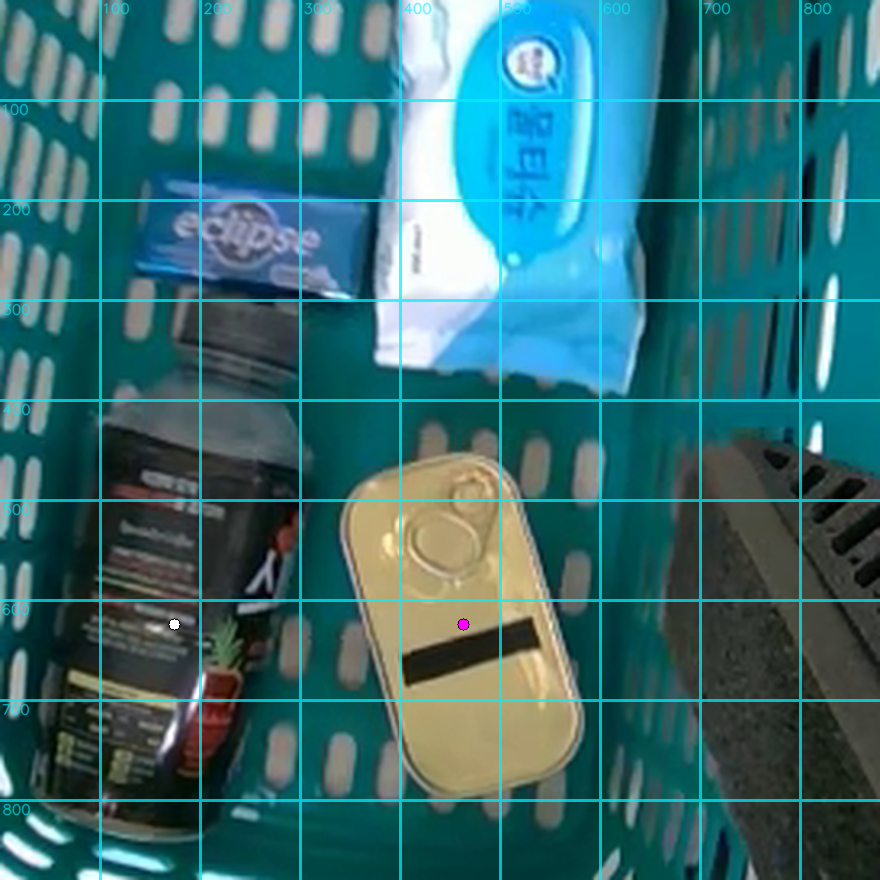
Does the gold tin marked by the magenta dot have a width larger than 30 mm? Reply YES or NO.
YES
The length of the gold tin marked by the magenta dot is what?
101 mm
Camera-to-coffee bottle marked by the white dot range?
368 mm
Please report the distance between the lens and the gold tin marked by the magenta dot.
380 mm
